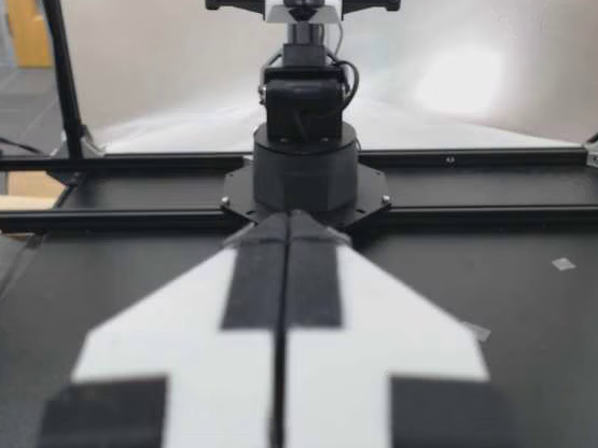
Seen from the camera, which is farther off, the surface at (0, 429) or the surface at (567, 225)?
surface at (567, 225)
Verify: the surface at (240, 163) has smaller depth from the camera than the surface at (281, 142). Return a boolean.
false
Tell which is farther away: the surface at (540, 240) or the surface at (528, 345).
surface at (540, 240)
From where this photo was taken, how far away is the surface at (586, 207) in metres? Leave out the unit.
0.837
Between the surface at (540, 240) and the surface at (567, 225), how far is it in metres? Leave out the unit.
0.056
